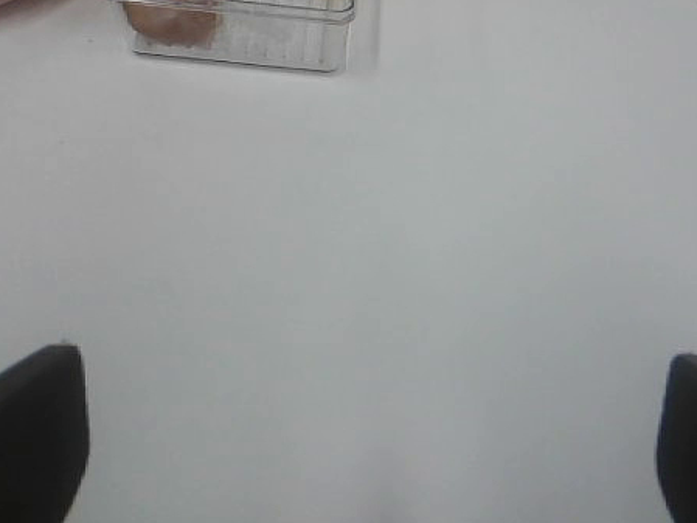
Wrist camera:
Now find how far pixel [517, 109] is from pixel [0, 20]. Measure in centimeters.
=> ~29.9 centimeters.
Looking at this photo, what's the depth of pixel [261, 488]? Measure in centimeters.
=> ~32.6 centimeters.
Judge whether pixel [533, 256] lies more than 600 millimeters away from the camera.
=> No.
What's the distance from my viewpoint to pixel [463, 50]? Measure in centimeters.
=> ~45.7 centimeters.
